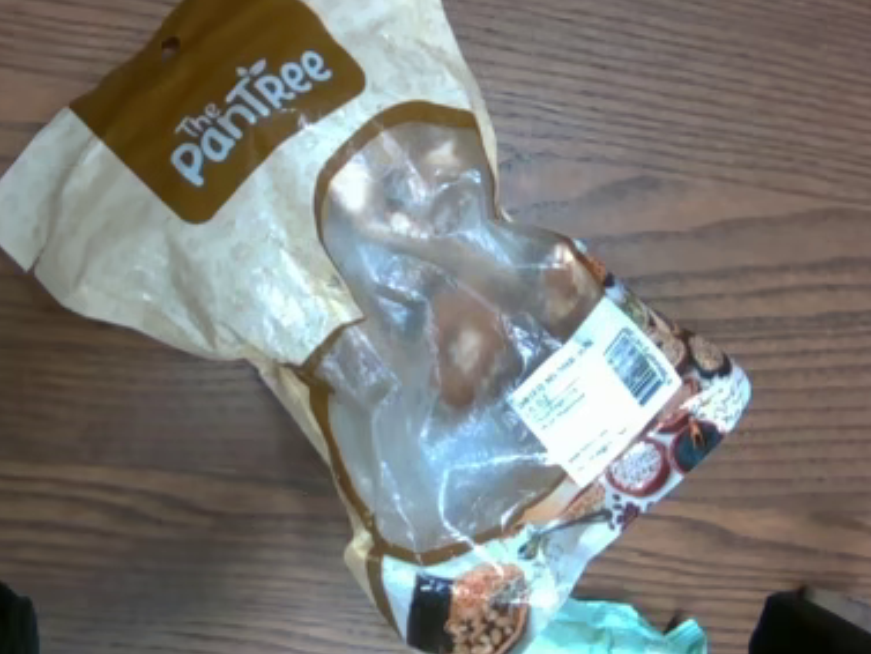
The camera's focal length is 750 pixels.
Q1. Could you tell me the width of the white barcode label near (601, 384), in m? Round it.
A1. 0.05 m

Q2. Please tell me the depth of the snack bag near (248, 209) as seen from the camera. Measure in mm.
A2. 199 mm

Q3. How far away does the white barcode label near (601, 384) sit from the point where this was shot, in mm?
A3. 233 mm

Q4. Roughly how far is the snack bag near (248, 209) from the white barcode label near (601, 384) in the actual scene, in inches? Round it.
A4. 5 in

